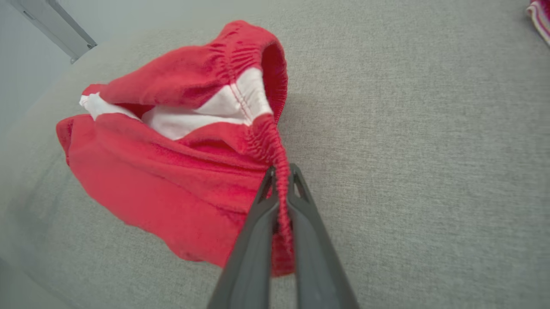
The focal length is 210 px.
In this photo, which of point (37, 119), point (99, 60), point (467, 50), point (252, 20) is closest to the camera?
point (467, 50)

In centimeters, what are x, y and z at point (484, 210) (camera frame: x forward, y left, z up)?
(11.9, -12.2, -3.4)

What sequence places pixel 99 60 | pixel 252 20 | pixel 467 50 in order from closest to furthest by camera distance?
pixel 467 50
pixel 252 20
pixel 99 60

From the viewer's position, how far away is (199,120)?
0.123m

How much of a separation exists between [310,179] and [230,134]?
0.233ft

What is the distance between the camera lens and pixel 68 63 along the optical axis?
3.034 feet

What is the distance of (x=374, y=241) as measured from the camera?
0.128m

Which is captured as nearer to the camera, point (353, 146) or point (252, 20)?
point (353, 146)

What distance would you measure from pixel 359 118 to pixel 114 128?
0.613 feet

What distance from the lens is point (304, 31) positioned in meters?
0.249

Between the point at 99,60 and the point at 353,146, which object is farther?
the point at 99,60

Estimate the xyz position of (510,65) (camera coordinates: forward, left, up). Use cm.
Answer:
(15.8, -18.7, 6.9)

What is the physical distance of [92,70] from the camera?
1.243ft

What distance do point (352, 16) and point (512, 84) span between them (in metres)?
0.166

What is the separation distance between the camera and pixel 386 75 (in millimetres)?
183

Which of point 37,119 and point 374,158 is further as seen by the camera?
point 37,119

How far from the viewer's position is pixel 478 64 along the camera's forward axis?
16.6 cm

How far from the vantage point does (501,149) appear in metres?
0.131

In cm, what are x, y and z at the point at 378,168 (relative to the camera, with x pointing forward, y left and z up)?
(14.7, -7.2, -1.0)

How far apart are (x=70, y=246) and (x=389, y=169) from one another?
29.8 cm

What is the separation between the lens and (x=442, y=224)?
0.122 metres

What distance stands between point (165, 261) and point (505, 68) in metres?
0.307

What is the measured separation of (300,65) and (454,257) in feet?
0.638
